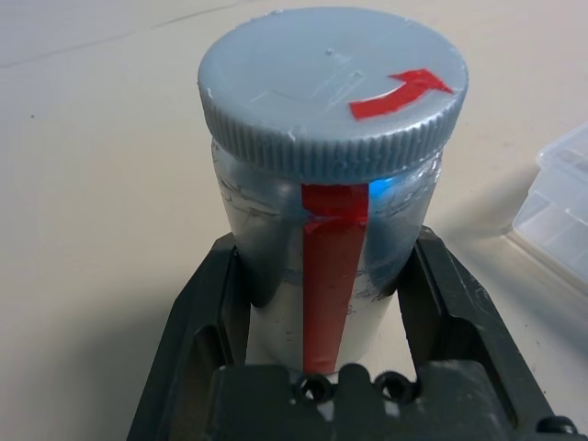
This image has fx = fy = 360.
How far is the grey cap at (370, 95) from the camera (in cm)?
6.4
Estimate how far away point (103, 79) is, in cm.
28.1
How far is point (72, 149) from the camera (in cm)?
22.4
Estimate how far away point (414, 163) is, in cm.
6.6
